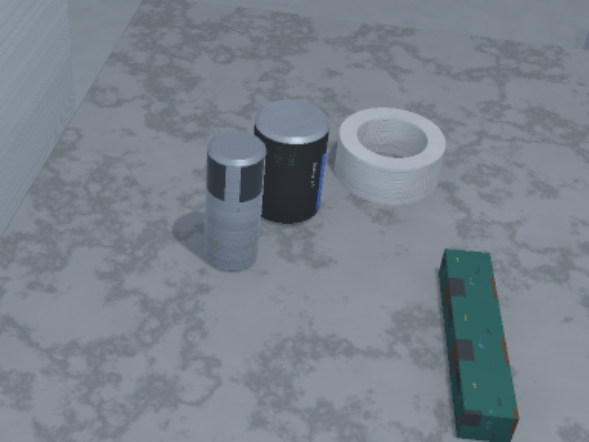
The distance of the box @ 476,349 from the can @ 233,198 is about 24.6 centimeters.
The distance of the spot at pixel 16,441 from the spot at pixel 355,128 is about 49.3 centimeters.
The distance of the spot at pixel 221,309 from the spot at pixel 82,11 is about 202.2 centimeters.
The distance of the spot at pixel 454,350 from the spot at pixel 264,195 is about 24.9 centimeters.
Between the box @ 476,349 and the spot at pixel 82,11, the lens is nearest to the box @ 476,349.
The scene depth at the can @ 233,198 is 82.5 centimeters.
Along the camera's viewing axis, the spot at pixel 454,350 is 80.0 centimeters out.
Comparing the spot at pixel 16,441 with the spot at pixel 264,195, the object at greater depth is the spot at pixel 264,195.
